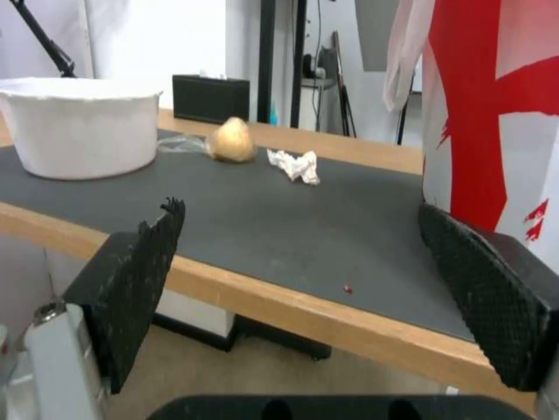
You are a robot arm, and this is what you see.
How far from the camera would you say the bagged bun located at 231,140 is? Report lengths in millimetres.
522 mm
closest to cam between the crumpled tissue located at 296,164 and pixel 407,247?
pixel 407,247
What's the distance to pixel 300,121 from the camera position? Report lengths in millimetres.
1919 mm
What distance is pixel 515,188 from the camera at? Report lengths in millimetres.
207 mm
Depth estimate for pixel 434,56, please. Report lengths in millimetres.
266 mm
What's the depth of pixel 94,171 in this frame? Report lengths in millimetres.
410 mm
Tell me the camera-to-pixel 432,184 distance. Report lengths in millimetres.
300 mm
